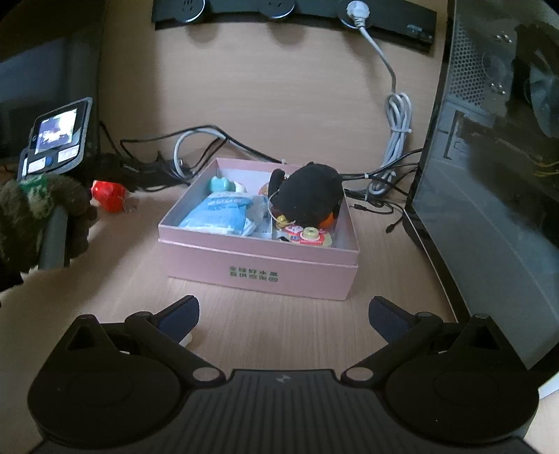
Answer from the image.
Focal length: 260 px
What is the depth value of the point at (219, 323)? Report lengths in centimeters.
22.5 cm
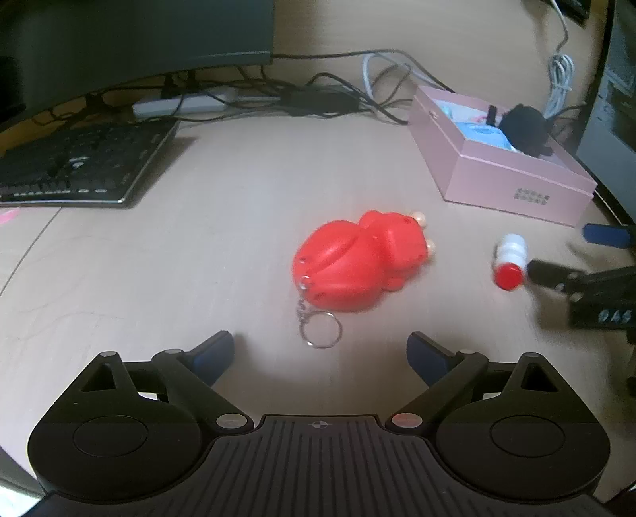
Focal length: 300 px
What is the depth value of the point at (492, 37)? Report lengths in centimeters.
31.0 cm
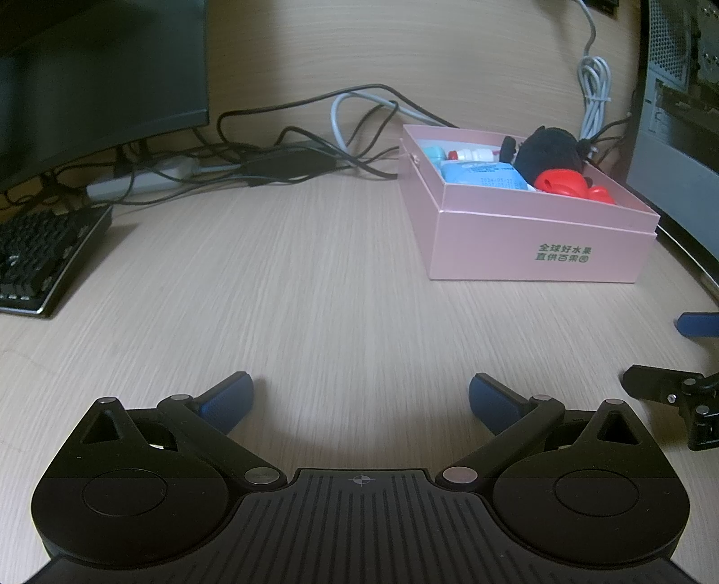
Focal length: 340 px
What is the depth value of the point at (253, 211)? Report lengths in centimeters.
29.5 cm
